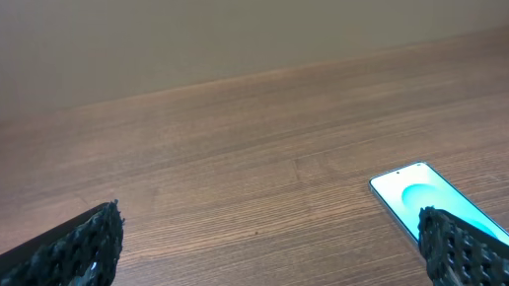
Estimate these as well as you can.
How far is the phone from me, looking through this camera?
A) 0.32 metres
B) 0.47 metres
C) 0.21 metres
D) 0.70 metres
Answer: A
distance left right from fingers to the phone?
A) 0.13 metres left
B) 0.13 metres right
Answer: B
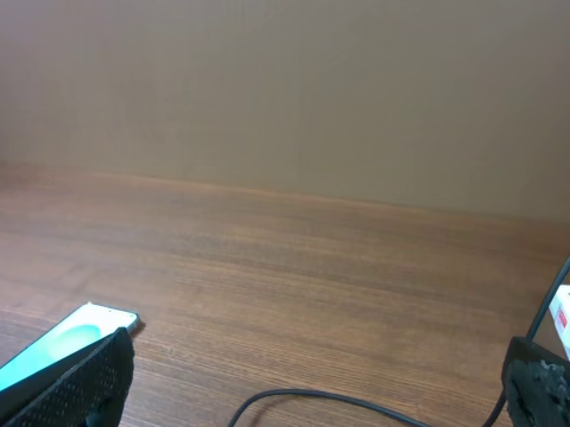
How far is the phone from me, looking through this camera?
A) 0.23 metres
B) 0.36 metres
C) 0.10 metres
D) 0.15 metres
Answer: B
distance left right from fingers to the phone?
A) 0.21 metres right
B) 0.21 metres left
Answer: B
